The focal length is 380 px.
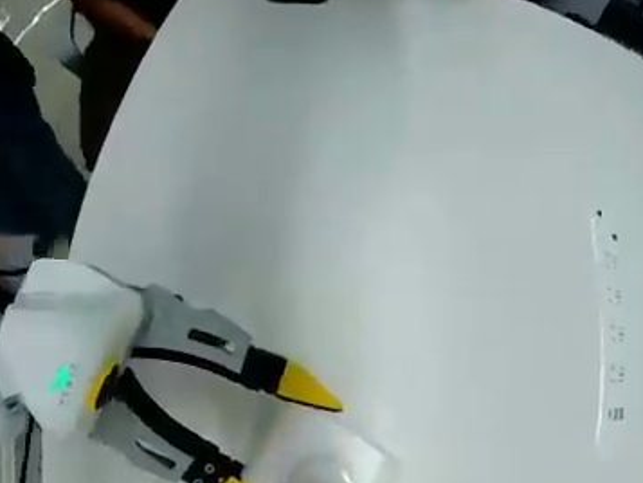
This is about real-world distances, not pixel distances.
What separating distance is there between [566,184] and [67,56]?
39.40 inches

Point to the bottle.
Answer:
[343,465]

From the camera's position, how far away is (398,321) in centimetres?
32.5

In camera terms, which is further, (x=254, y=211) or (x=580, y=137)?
(x=580, y=137)

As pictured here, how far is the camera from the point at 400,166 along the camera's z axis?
38.9 cm

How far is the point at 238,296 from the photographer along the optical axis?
0.328 meters

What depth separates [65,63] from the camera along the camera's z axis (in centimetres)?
68.7

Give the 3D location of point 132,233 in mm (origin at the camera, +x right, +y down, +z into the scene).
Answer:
(-188, -15, 351)

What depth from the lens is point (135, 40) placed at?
711 millimetres

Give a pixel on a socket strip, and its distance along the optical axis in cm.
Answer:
(609, 318), 33.8 cm

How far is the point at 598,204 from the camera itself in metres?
0.396

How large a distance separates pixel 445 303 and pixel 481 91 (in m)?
0.304

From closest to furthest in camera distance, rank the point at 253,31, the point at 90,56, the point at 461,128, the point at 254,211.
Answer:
the point at 254,211 < the point at 461,128 < the point at 253,31 < the point at 90,56

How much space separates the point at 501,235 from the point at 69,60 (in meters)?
0.944

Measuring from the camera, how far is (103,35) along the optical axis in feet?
2.317

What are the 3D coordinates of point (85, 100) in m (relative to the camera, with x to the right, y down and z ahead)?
(-0.512, -0.352, 0.699)

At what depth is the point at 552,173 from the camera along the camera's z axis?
40.5 cm

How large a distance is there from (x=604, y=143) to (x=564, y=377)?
1.202 feet

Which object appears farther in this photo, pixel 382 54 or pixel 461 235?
pixel 382 54
